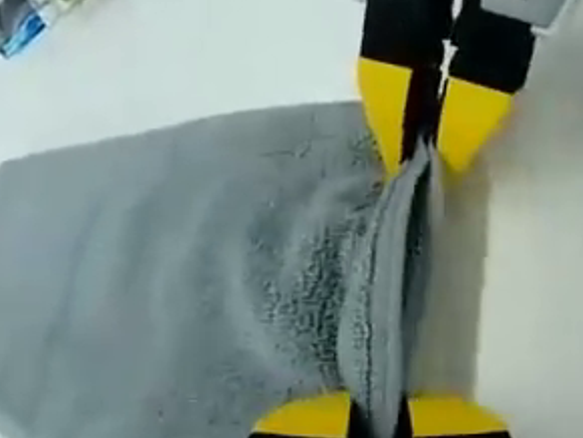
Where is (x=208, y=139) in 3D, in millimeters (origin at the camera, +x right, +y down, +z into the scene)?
(-43, -39, 211)

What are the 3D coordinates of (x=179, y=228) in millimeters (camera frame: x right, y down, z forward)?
(-49, 4, 182)

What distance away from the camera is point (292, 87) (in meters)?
0.22

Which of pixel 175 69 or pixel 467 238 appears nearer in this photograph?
pixel 467 238

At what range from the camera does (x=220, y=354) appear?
141mm

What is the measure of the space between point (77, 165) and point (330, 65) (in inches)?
6.77

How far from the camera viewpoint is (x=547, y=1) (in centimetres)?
9.3

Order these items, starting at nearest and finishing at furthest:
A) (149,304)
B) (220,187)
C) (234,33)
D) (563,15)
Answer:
(563,15) → (149,304) → (220,187) → (234,33)

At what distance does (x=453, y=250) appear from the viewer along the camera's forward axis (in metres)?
0.14

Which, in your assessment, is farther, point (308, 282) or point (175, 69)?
point (175, 69)

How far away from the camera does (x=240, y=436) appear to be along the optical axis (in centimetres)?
12.2

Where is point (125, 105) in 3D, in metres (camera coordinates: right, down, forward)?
(-0.129, -0.082, 0.298)

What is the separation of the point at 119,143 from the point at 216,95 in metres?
0.07

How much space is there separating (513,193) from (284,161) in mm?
94

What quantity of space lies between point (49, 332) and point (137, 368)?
2.75 inches

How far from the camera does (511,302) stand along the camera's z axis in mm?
120

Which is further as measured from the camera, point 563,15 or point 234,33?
point 234,33

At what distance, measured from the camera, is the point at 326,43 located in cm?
23.4

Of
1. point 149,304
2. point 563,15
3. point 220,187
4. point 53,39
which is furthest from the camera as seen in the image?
point 53,39

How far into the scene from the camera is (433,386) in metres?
0.12

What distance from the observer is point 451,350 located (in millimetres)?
121

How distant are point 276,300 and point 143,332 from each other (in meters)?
0.06

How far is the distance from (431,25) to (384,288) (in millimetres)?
87
